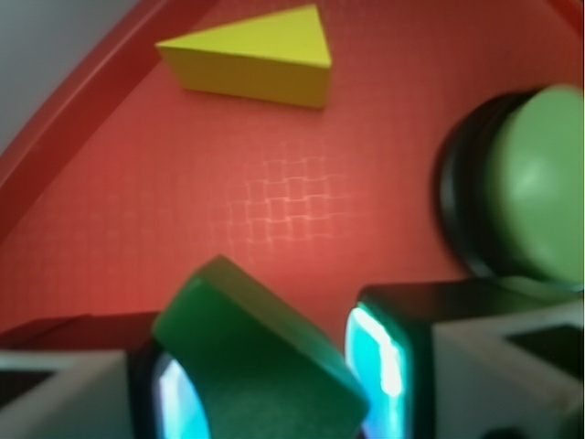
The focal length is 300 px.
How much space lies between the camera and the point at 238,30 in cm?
10.4

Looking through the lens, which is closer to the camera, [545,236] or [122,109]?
[545,236]

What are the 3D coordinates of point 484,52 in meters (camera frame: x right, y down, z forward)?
(0.097, -0.080, 0.131)

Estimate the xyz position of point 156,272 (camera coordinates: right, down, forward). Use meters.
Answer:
(-0.052, 0.021, 0.129)

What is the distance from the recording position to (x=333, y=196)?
0.421ft

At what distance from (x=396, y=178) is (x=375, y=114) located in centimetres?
3.0

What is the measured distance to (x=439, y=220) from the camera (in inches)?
4.92

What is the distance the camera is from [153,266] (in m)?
0.129

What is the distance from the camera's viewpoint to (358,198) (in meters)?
0.128

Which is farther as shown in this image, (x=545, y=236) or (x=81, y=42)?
(x=81, y=42)

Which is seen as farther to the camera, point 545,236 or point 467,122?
point 467,122

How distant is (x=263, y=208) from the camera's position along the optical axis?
0.129 m

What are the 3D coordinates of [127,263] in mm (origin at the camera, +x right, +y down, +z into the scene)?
(-66, 17, 130)

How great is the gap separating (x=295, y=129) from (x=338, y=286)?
70mm

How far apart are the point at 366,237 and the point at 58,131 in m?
0.141

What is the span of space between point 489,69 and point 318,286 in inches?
5.00

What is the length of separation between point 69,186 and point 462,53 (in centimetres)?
19.1

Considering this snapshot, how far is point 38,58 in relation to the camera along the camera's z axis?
0.370 feet

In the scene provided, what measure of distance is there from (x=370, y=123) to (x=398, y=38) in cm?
4.4

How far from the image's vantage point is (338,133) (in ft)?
0.428

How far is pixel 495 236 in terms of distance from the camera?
0.100 meters
